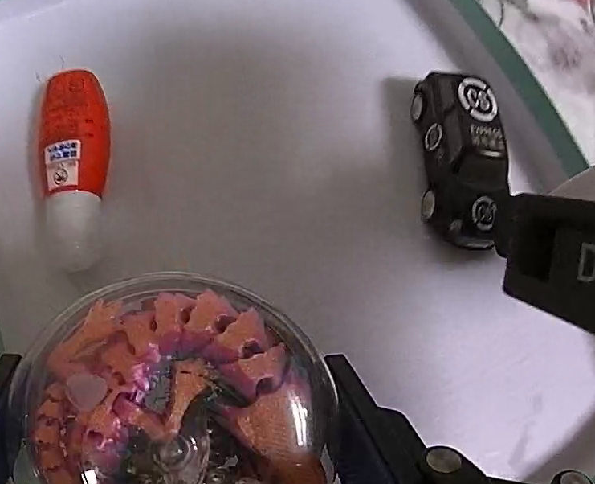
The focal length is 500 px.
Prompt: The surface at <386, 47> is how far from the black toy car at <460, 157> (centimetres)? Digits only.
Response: 7.6

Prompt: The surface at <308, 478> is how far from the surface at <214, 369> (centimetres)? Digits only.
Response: 3.0

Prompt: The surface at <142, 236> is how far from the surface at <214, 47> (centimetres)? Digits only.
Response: 9.2

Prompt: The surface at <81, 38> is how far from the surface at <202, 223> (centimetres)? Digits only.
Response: 10.6

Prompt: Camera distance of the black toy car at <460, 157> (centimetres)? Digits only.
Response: 17.3

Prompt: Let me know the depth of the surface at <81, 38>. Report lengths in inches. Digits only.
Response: 7.6

